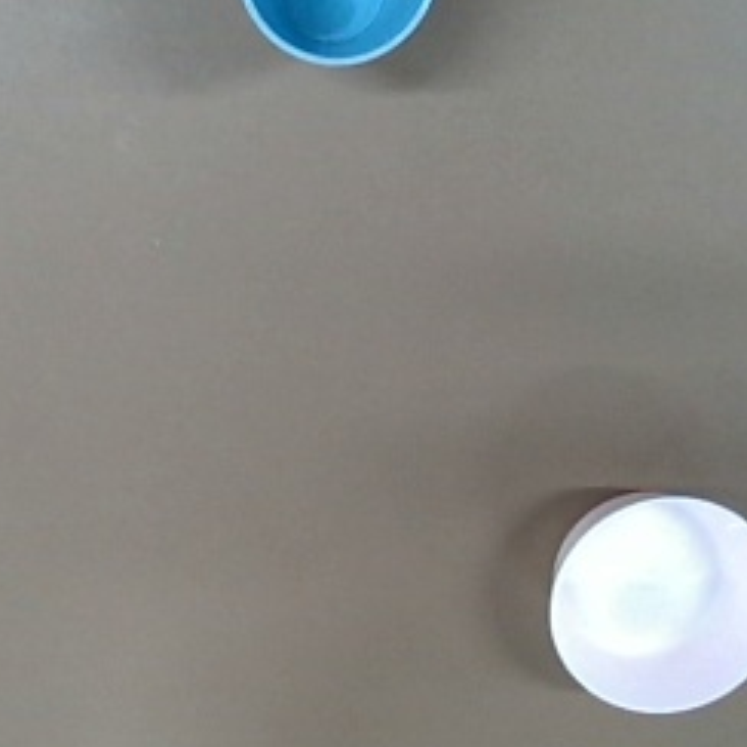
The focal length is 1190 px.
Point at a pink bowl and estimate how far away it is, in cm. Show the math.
Pixel: (665, 601)
Endpoints: (667, 494), (667, 711)
Span in pixels = 711 - 494 = 217 px
Actual span ~ 11.8 cm
Depth = focal length * actual span / span in pixels = 1190 * 11.8 / 217 = 64.7 cm
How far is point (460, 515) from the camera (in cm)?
64.0
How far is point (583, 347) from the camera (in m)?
0.618
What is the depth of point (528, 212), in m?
0.604
